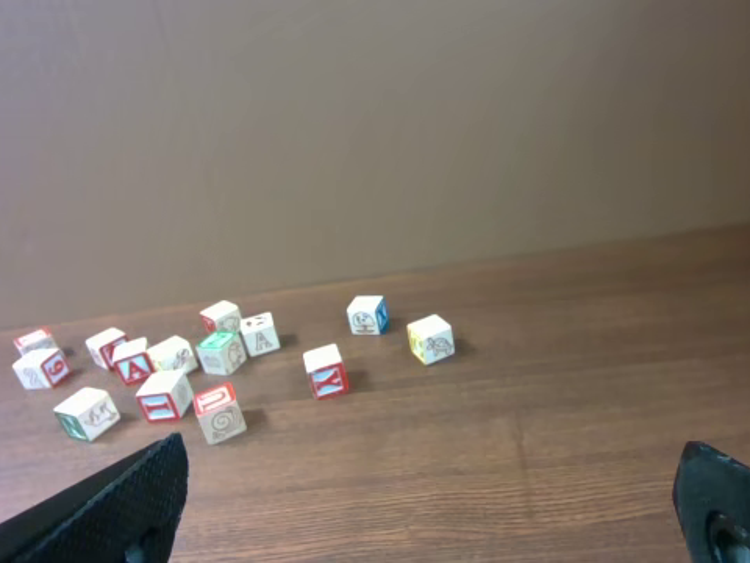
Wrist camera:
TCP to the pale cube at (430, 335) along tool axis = 12 inches
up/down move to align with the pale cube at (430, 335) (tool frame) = 6 inches down
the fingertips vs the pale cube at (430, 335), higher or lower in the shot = lower
